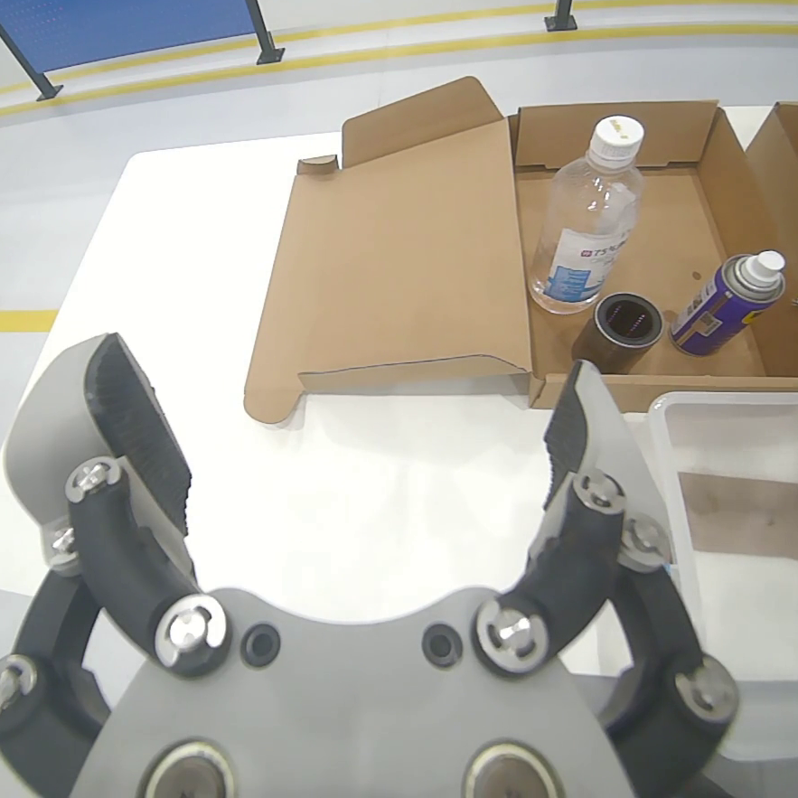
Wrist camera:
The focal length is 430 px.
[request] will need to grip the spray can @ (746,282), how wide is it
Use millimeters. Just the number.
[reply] 42
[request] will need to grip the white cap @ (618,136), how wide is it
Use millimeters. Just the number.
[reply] 29
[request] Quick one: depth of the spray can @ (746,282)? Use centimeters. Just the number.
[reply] 29.6
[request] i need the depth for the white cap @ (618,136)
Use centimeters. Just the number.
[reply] 27.1
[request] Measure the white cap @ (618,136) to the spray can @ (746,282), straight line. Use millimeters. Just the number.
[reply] 145
